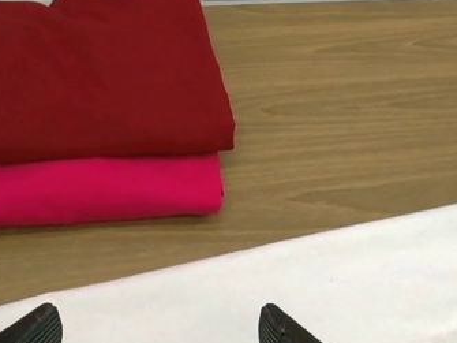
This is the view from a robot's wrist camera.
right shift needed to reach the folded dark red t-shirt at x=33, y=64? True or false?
false

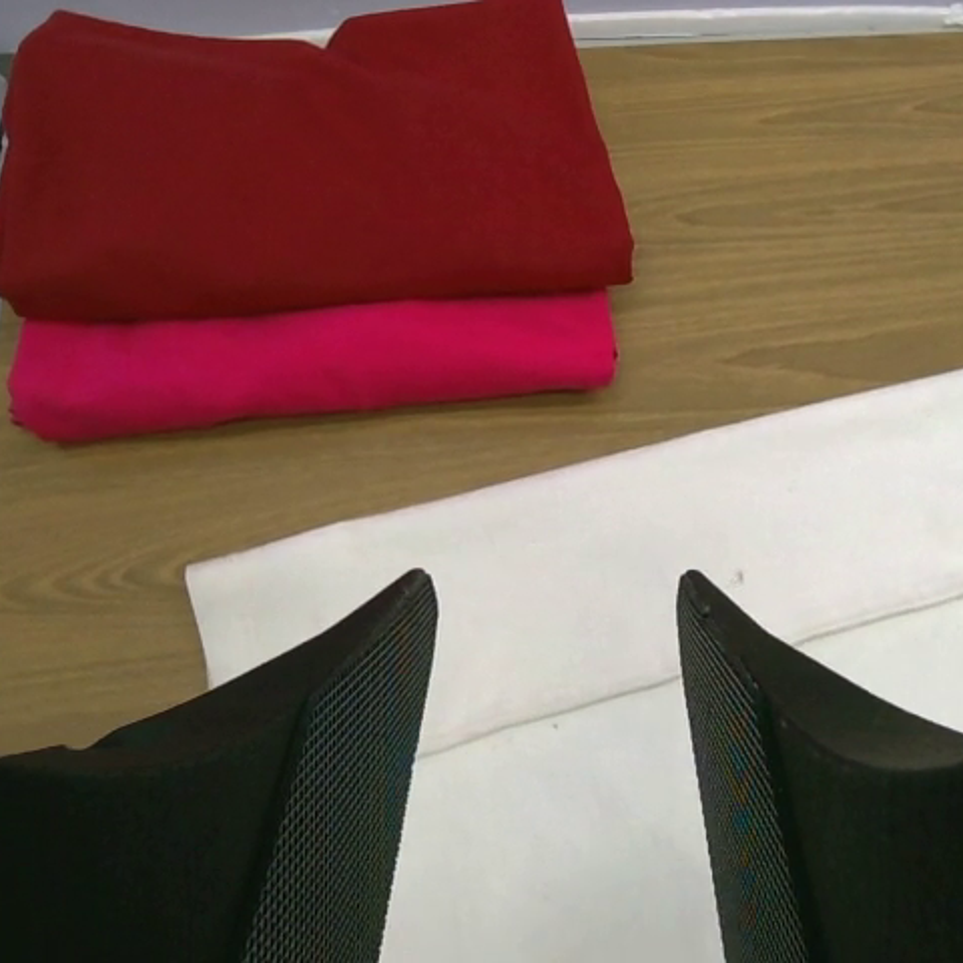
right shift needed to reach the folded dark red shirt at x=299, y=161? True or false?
false

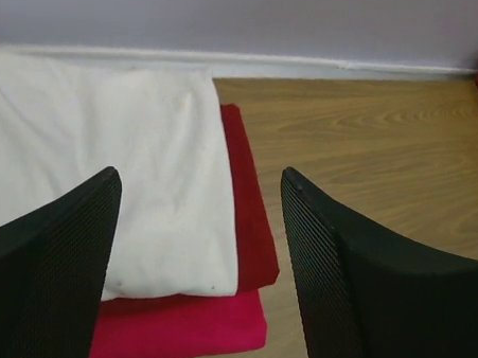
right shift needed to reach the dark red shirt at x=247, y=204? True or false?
true

